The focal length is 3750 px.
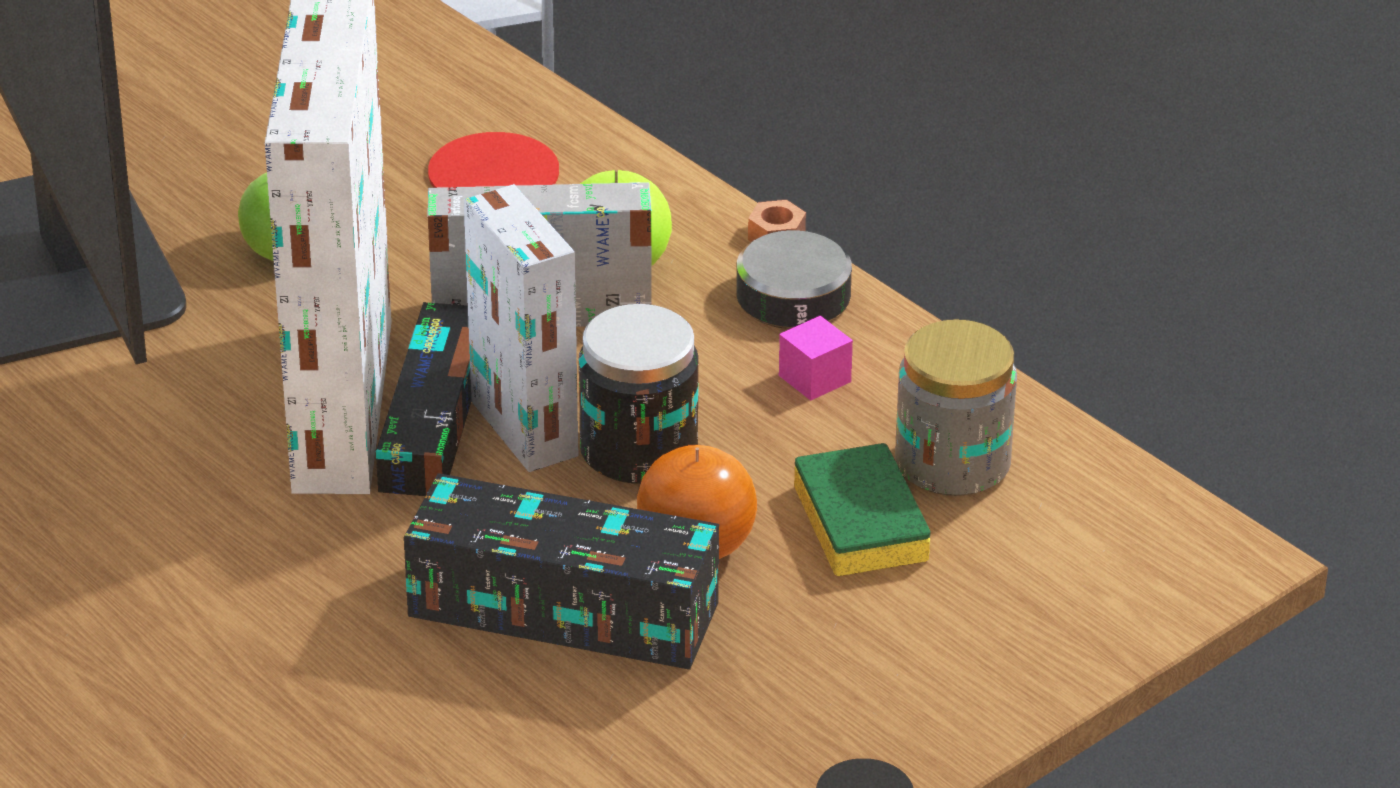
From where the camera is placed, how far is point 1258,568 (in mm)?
2543

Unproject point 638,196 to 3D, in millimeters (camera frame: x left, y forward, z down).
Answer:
(44, 2713, -143)

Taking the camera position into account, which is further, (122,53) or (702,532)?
(122,53)

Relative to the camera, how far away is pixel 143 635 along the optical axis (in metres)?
2.482

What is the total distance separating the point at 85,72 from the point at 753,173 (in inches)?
67.09

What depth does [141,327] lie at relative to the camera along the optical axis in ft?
8.235

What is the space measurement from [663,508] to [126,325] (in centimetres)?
38.1

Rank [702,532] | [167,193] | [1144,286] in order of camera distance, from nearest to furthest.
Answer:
[702,532] < [167,193] < [1144,286]

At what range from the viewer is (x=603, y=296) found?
274.3 centimetres

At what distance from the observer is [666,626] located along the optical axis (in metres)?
2.439

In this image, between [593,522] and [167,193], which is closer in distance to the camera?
[593,522]

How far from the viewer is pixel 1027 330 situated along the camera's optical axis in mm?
3859

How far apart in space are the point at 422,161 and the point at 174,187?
0.193 m

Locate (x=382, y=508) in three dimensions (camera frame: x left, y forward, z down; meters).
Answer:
(0.219, 2.589, 0.079)

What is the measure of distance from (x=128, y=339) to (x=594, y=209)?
367mm

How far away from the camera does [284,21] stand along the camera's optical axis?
121.88 inches

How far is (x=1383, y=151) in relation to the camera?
412.7 cm
